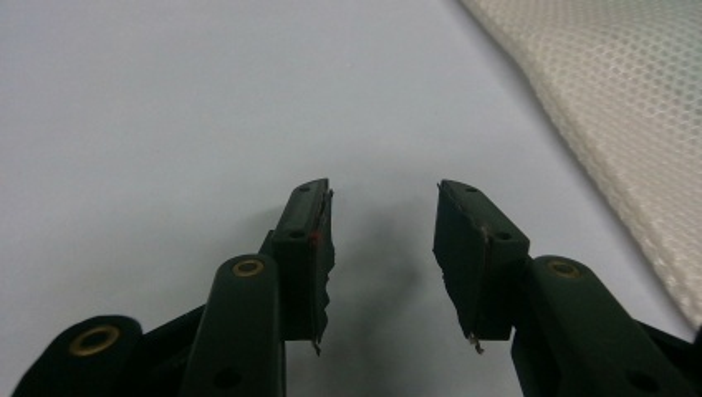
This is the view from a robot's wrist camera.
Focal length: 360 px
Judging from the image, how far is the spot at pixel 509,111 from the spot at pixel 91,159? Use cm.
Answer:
approx. 16.8 cm
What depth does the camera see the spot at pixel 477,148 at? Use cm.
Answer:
approx. 14.2 cm
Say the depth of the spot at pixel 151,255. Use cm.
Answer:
approx. 12.1 cm
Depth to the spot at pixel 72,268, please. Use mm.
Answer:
approx. 119 mm
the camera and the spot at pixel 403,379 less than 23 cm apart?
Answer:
yes
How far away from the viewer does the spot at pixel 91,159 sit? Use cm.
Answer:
approx. 13.8 cm
